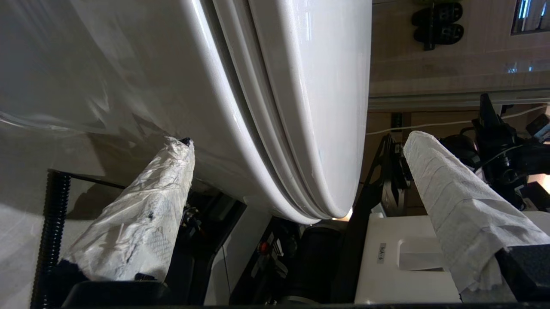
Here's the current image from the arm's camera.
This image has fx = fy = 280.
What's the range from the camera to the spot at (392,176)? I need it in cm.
63.4 centimeters
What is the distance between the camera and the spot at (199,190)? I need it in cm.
53.7 centimeters
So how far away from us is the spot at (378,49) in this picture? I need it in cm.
145.1 centimeters
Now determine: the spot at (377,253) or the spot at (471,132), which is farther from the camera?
The spot at (471,132)
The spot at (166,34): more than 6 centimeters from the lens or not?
Yes
